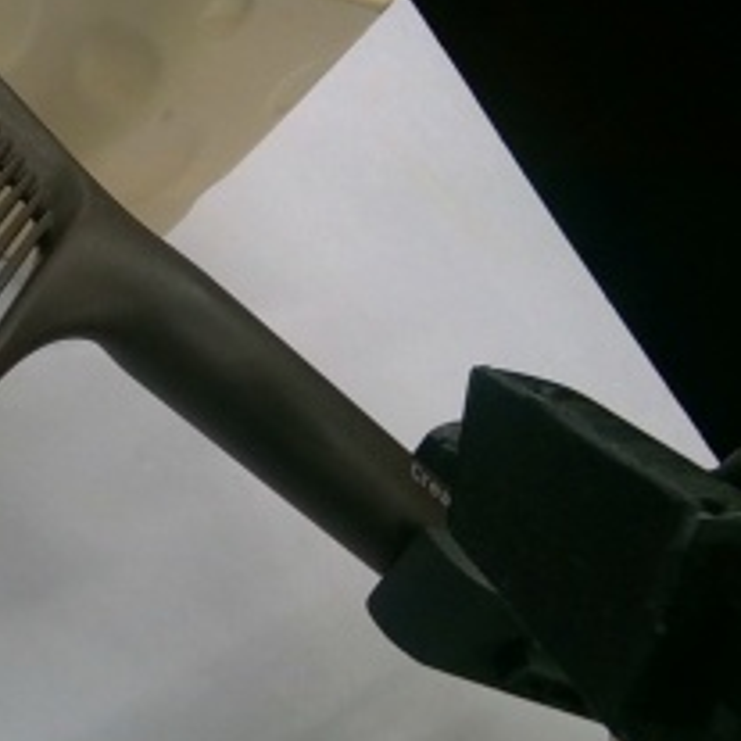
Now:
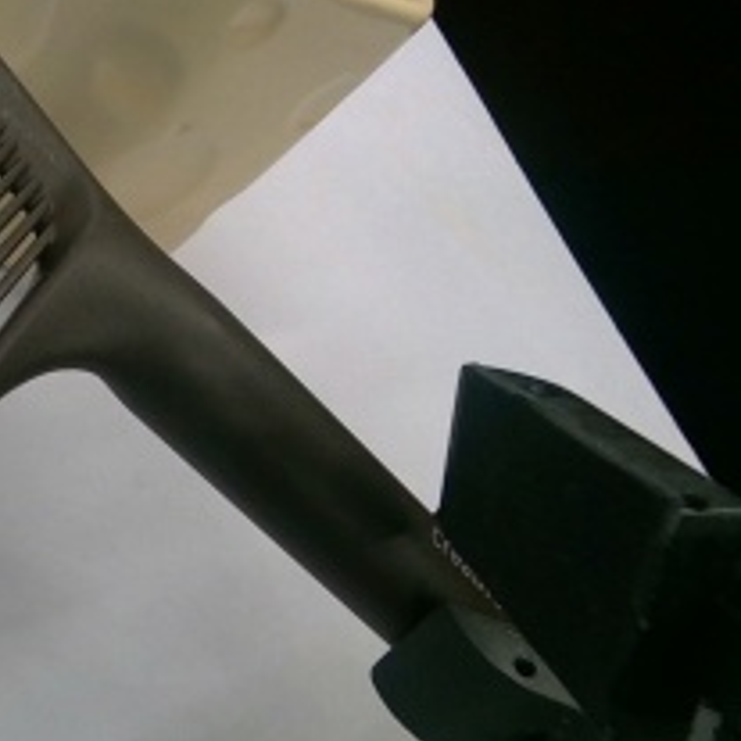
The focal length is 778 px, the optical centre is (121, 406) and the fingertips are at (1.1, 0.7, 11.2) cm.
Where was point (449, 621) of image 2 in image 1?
[430, 544]
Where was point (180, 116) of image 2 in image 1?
[162, 104]
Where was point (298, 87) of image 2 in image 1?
[272, 71]
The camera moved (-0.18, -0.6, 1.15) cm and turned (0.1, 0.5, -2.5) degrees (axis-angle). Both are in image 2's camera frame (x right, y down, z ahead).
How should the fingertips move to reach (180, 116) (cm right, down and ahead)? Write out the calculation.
Match in image 1: (162, 104)
Lens distortion: small
With the camera's turn undone = (162, 104) rotated by (-0.1, -0.5, 2.5) degrees = (168, 108)
Parallax in x = 168 - 180 = -12 px
Pixels from centre = 168 - 121 = 47 px
Depth = (focal length * move right - pixels from centre * move ahead) / parallax = (778 * (-0.18) - 47 * 1.15) / (-12) = (-140.04 - 54.05) / (-12) = -194.09 / (-12) = 16.2 cm
Right of the camera = (x - centre x) * depth / focal length = (180 - 121) * 16.2 / 778 = 1.2 cm
Down from the camera = (y - centre y) * depth / focal length = (116 - 406) * 16.2 / 778 = -6.0 cm
Offset = (right, down, depth) - fingertips = (1.2, -6.0, 16.2) - (1.1, 0.7, 11.2) = (0.1, -6.7, 5.0) cm
Would the fingertips close on that exact spot? no
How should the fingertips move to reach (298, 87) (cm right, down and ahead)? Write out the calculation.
Match in image 1: (272, 71)
Lens distortion: small
With the camera's turn undone = (272, 71) rotated by (-0.1, -0.5, 2.5) degrees = (279, 80)
Parallax in x = 279 - 298 = -19 px
Pixels from centre = 279 - 121 = 158 px
Depth = (focal length * move right - pixels from centre * move ahead) / parallax = (778 * (-0.18) - 158 * 1.15) / (-19) = (-140.04 - 181.7) / (-19) = -321.74 / (-19) = 16.9 cm
Right of the camera = (x - centre x) * depth / focal length = (298 - 121) * 16.9 / 778 = 3.8 cm
Down from the camera = (y - centre y) * depth / focal length = (87 - 406) * 16.9 / 778 = -6.9 cm
Offset = (right, down, depth) - fingertips = (3.8, -6.9, 16.9) - (1.1, 0.7, 11.2) = (2.7, -7.6, 5.7) cm
Would the fingertips close on that exact spot? no
